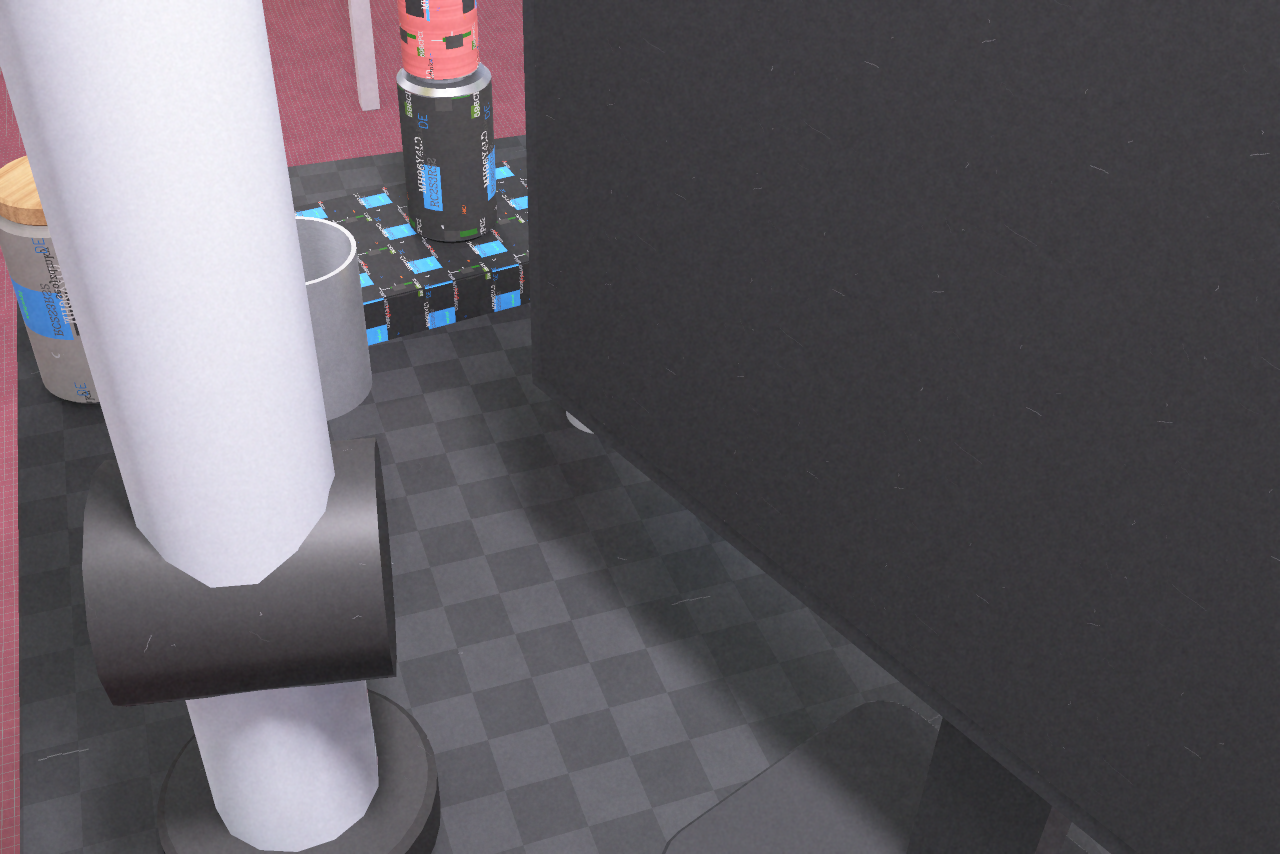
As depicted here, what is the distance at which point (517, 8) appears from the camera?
372.5 centimetres

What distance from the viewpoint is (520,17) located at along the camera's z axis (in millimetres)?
3676

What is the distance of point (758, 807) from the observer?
64.8 centimetres

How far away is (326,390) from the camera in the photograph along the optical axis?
0.869 m

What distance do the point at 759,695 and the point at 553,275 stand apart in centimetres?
25.1

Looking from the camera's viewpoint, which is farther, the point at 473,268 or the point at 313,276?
the point at 473,268

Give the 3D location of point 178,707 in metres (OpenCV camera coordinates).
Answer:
(-0.239, 0.146, 0.697)

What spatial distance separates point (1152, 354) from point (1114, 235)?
3.7 cm

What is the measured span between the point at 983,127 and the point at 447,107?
58.1 centimetres

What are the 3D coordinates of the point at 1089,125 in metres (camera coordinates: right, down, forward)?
(0.126, -0.084, 0.376)

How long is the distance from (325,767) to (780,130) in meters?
0.323

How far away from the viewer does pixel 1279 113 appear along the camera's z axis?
33.2 cm

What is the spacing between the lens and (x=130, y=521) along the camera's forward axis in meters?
0.489

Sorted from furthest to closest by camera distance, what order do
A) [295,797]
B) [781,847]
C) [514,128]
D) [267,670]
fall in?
[514,128]
[781,847]
[295,797]
[267,670]

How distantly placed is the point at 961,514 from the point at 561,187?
238 mm

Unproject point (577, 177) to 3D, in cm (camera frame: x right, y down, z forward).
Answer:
(-2.7, -10.9, 58.9)

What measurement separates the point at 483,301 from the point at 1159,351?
650 mm

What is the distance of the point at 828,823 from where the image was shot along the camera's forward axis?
642 mm

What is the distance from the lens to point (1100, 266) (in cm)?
39.2

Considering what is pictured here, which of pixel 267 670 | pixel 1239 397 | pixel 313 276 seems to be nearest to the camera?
pixel 1239 397

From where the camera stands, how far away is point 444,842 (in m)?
0.639

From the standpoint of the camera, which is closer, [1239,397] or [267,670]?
[1239,397]
